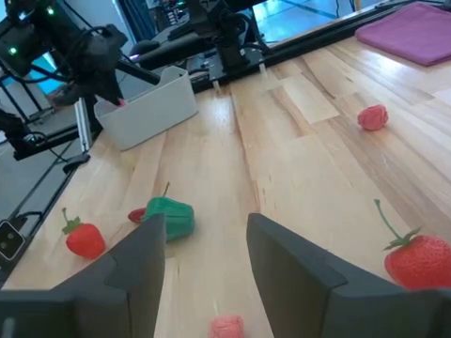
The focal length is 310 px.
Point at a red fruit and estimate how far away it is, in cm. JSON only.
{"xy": [134, 216], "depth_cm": 37.8}
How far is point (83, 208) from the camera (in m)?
0.473
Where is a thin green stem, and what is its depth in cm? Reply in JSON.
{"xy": [377, 201], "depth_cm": 26.9}
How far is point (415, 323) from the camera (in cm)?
4.0
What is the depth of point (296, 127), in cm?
42.4
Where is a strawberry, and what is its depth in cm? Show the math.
Position in the image: (85, 242)
Edges: (71, 250), (86, 223)
Span in the image = sqrt((86 - 71)**2 + (250 - 223)**2) = 31 px
Actual span ~ 3.5 cm
Depth = focal length * actual span / span in the image = 310 * 3.5 / 31 = 35.0 cm
